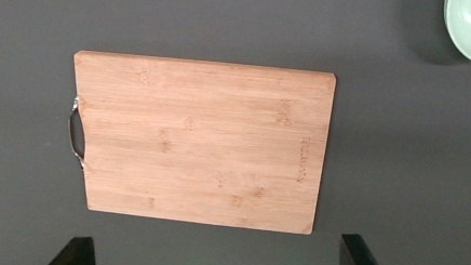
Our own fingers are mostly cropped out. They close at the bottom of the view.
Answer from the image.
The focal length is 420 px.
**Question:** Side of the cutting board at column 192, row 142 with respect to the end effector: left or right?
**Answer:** Left.

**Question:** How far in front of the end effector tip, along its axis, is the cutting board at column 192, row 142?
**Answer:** 39.9cm.

